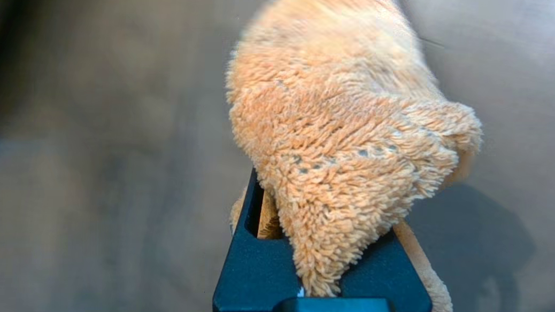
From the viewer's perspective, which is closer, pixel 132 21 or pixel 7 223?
pixel 132 21

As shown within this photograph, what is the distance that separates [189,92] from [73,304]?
14.04 inches

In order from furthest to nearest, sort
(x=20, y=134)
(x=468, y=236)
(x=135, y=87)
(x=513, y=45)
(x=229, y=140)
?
(x=20, y=134), (x=135, y=87), (x=229, y=140), (x=468, y=236), (x=513, y=45)

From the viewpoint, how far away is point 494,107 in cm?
17.6

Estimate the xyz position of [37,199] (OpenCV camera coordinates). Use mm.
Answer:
(-318, 58, 453)

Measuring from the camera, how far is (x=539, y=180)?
0.172 metres

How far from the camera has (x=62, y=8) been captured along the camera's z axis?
0.352m

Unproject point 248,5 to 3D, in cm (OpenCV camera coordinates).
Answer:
(-2.1, -10.6, 23.8)

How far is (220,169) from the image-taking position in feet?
0.924

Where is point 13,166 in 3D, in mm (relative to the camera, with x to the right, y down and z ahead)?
(-366, 14, 471)

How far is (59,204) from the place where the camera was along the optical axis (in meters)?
0.428

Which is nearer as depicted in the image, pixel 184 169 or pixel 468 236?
pixel 468 236

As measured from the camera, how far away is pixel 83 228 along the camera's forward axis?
0.410 m

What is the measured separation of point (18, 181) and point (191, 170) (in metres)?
0.333

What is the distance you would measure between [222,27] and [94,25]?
162 millimetres

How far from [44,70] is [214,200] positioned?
0.901 feet

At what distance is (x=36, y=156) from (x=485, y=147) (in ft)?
1.604

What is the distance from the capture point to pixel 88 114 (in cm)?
36.3

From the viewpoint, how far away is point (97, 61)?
0.339m

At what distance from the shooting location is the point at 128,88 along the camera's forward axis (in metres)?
0.322

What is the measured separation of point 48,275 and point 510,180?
0.547 m

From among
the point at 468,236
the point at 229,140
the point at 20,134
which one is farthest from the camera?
the point at 20,134

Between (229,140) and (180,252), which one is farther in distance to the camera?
(180,252)
